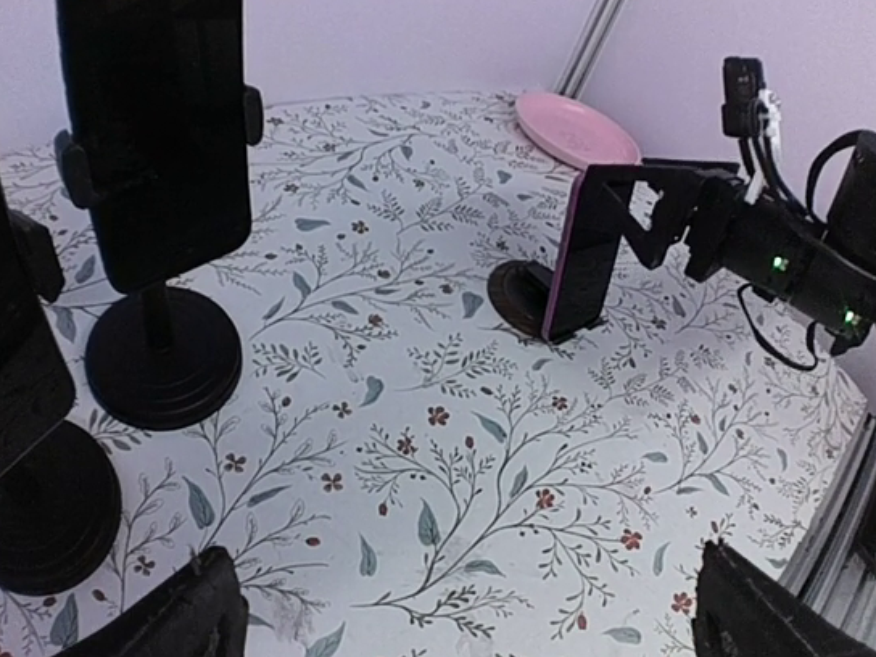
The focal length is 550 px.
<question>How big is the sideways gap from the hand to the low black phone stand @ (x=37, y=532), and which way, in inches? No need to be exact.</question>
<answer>left by 9in</answer>
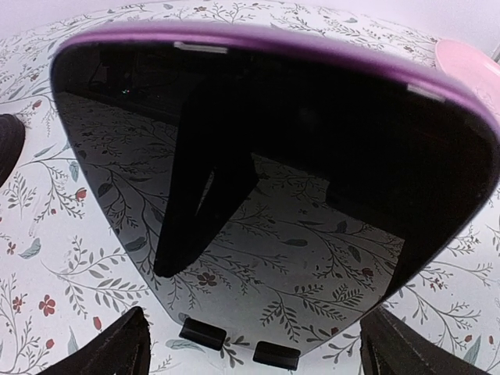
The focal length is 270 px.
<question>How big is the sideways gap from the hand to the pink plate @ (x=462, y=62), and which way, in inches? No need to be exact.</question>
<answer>right by 12in</answer>
